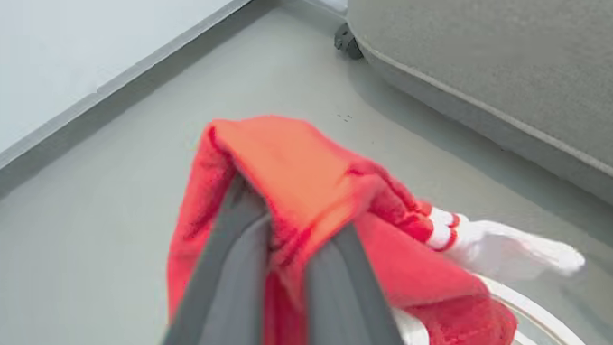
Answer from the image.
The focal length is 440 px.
### Please report the distance between the lens and pixel (570,196). In centimetres, please. Digits only.
54.7

### How far is pixel (446,79) located from pixel (5,135)? In centimetres, please. Digits only.
55.0

### Give me the direct distance from pixel (162,164) to pixel (53,116). In centimetres, please. Digits only.
16.1

### Give me the range from the camera to pixel (560,328). In centimetres, please. Digits only.
30.2

### Which has the lower depth value, pixel (5,135) or pixel (337,43)?
pixel (5,135)

### If I'm looking through this camera, how far away is pixel (53,116)? In centimetres, please. Digits only.
57.2

### please estimate depth for pixel (162,164)
In centimetres, please. Digits only.
62.3

### How far from the camera would you say pixel (446,79) is? In centimetres, please. Digits only.
48.5

